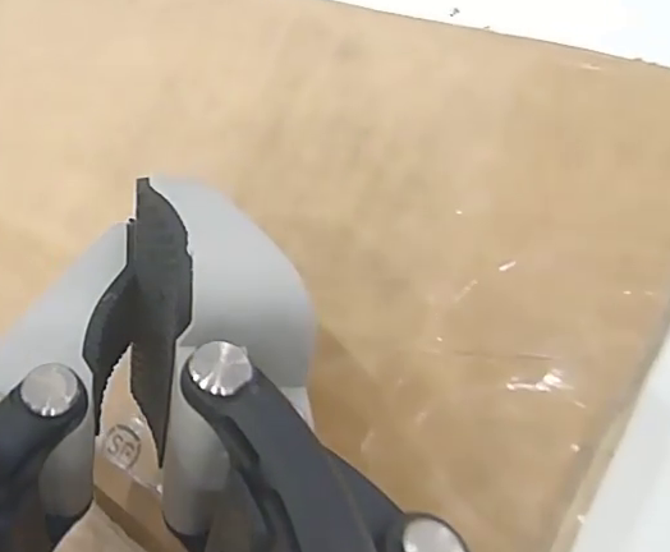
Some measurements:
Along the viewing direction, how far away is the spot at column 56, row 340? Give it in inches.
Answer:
3.5 inches
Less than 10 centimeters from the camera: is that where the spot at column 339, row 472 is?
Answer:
yes
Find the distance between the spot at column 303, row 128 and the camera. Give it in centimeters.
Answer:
13.2 centimeters
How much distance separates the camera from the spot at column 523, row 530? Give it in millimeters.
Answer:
110 millimeters
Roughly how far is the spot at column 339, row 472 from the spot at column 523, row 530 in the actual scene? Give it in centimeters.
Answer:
4.4 centimeters
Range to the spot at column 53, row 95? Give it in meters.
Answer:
0.151 meters
